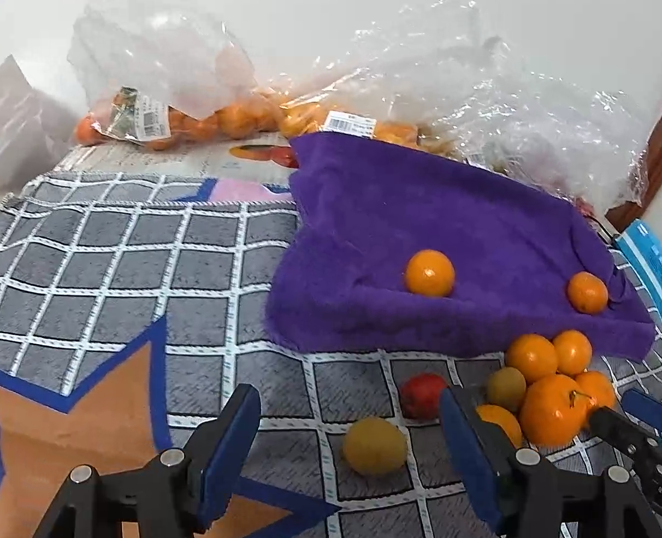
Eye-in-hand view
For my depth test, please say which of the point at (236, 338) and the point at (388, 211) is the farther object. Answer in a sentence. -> The more distant is the point at (388, 211).
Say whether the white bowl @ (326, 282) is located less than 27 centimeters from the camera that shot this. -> I don't see the white bowl anywhere in the frame.
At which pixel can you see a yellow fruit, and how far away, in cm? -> (374, 447), 11.9 centimeters
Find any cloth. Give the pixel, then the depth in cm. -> (110, 281), 17.5 centimeters
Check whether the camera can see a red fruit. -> yep
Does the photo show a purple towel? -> yep
